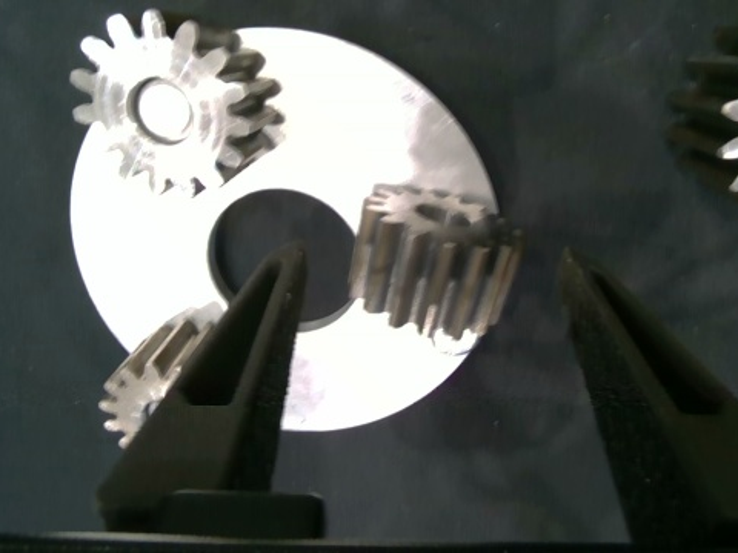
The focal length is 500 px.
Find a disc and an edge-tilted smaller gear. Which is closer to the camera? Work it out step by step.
Disc: at (359, 139), depth ≈ 14.0 cm
Edge-tilted smaller gear: at (428, 277), depth ≈ 11.6 cm
Depths: 11.6 < 14.0
Closer to the camera: edge-tilted smaller gear
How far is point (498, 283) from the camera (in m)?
0.12
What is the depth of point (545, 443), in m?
0.20
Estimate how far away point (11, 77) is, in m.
0.14
